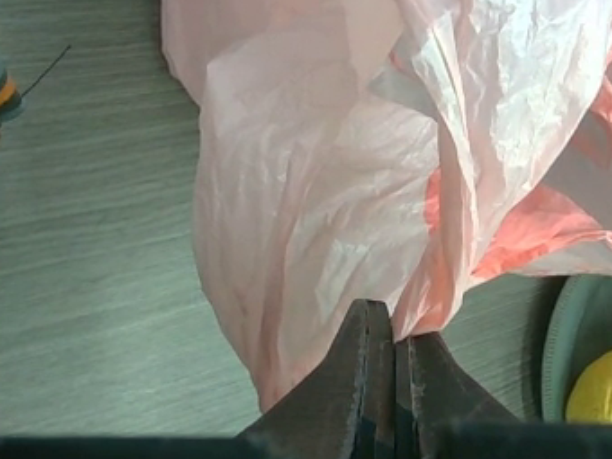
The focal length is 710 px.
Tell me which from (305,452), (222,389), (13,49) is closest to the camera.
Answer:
(305,452)

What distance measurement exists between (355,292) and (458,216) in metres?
0.033

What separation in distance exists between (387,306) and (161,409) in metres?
0.232

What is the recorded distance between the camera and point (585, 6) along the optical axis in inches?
5.52

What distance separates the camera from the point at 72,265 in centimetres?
33.3

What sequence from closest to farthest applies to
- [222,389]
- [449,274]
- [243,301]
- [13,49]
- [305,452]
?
[305,452] < [449,274] < [243,301] < [13,49] < [222,389]

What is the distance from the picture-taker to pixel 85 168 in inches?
13.18

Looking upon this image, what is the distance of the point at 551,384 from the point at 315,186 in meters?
0.313

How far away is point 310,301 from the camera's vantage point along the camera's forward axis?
0.157 metres

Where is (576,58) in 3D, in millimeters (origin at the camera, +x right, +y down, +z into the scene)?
(56, -35, 139)

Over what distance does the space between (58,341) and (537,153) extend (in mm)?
257

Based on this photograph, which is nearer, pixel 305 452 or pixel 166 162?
pixel 305 452

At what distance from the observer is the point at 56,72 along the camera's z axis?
330 millimetres

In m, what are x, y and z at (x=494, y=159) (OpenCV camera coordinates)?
(0.036, -0.014, 0.133)

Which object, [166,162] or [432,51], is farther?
[166,162]

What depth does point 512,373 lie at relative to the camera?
42.6 centimetres

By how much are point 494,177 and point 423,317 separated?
0.031 meters

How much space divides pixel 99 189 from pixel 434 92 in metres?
0.239

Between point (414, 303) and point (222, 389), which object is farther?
point (222, 389)

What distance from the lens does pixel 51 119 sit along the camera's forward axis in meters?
0.329

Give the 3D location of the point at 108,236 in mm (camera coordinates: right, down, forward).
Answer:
(-89, 3, 339)

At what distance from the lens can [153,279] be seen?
34.6 cm

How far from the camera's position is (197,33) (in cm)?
31.0
